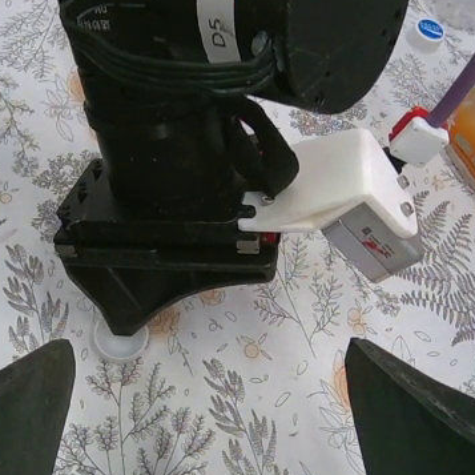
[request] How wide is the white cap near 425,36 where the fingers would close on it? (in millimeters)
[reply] 30 millimeters
